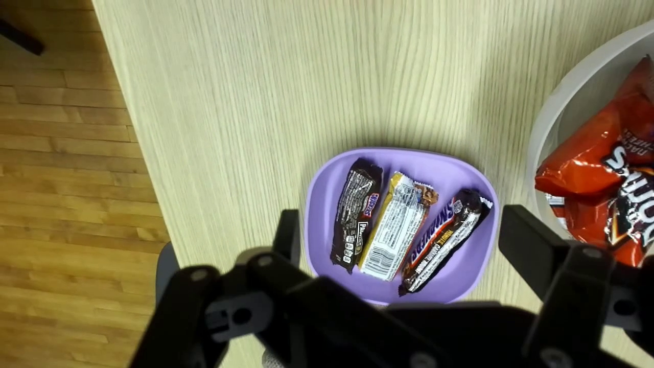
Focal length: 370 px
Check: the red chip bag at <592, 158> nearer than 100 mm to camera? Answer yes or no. No.
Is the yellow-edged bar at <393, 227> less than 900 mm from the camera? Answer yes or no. Yes.
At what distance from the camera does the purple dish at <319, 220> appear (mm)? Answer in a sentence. Relative to the camera, the purple dish at <319, 220> sits at a depth of 404 mm.
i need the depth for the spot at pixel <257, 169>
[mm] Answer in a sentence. The spot at pixel <257, 169> has a depth from the camera of 400 mm.
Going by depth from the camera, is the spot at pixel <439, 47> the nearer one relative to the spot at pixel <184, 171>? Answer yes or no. Yes.
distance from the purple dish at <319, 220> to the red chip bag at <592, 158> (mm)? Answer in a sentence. The purple dish at <319, 220> and the red chip bag at <592, 158> sit about 249 mm from each other.
